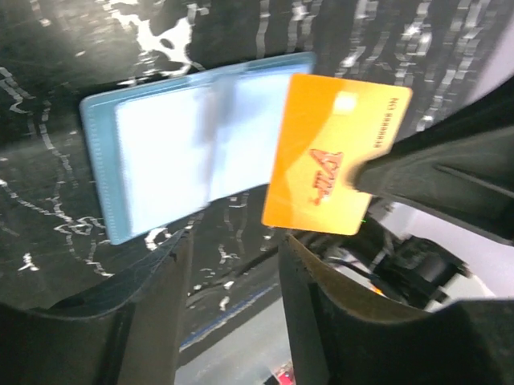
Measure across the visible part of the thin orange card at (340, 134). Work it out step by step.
Real size ≈ 7.9 cm
Opposite edges: (321, 231), (352, 80)
Size in the image = √((352 - 321)² + (231 - 80)²) = 154 px
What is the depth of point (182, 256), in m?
0.13
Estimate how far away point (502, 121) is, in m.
0.14
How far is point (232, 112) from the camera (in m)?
0.22
